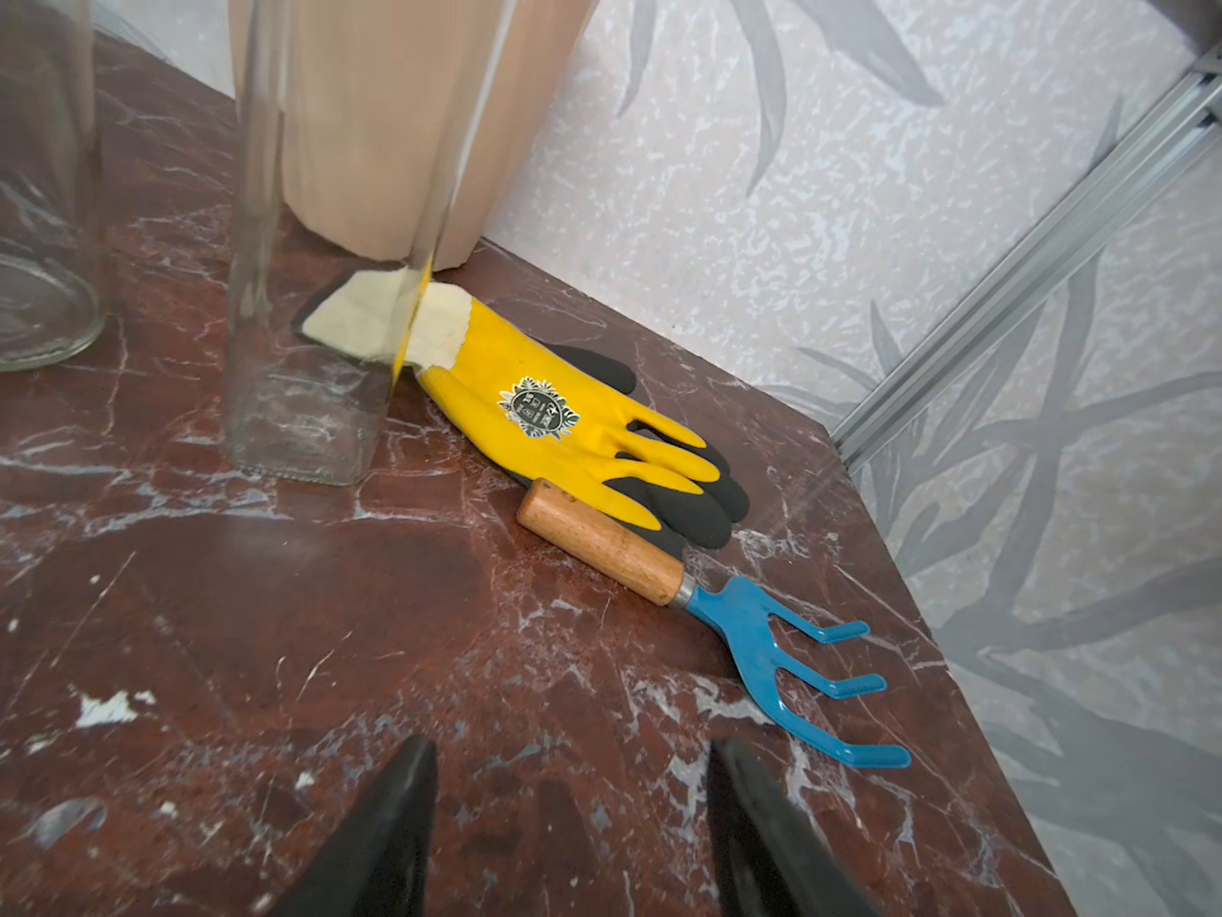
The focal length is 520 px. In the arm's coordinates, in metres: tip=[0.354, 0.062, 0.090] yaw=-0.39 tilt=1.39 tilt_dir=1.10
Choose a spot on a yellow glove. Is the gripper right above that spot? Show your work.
Yellow glove: at (551, 397)
Where the gripper would land: (447, 888)
Error right in the picture ≈ 0.009 m
Error up in the picture ≈ 0.204 m
Picture right, in the arm's axes = (cos(yaw), sin(yaw)) = (cos(-0.39), sin(-0.39)) = (0.925, -0.380)
Picture up, in the arm's axes = (-sin(yaw), cos(yaw)) = (0.380, 0.925)
Move = error right * picture right + error up * picture up = 0.009 * (0.925, -0.380) + 0.204 * (0.380, 0.925) = (0.086, 0.185) m
Target = tip + move = (0.354, 0.062) + (0.086, 0.185) = (0.440, 0.247) m
Length of the move = sqrt(0.086^2 + 0.185^2) = 0.204 m
Lined up (within 0.02 m)? 0.204 >= 0.02, so no
